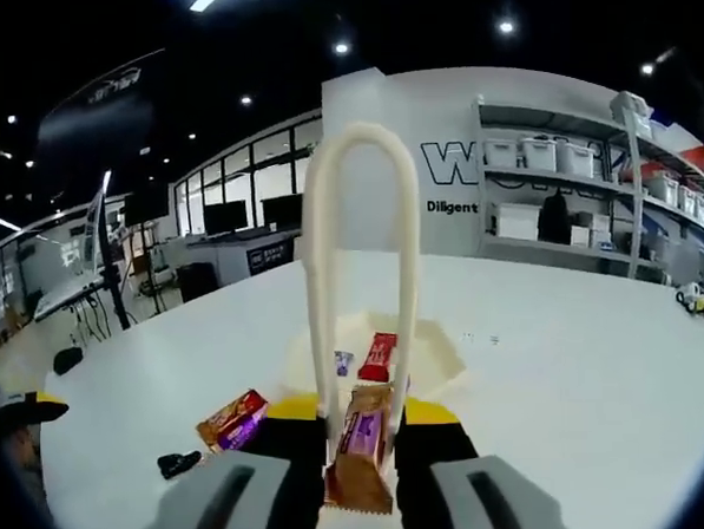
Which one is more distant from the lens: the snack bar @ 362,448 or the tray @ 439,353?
The tray
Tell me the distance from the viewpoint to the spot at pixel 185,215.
4.96 meters
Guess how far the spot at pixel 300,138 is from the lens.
3.35 meters
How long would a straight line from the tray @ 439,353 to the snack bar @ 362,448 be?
0.23 meters
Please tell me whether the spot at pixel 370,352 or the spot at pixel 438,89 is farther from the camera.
The spot at pixel 438,89
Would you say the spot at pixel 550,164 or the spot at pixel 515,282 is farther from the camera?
The spot at pixel 550,164
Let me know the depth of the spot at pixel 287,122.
3.38 meters
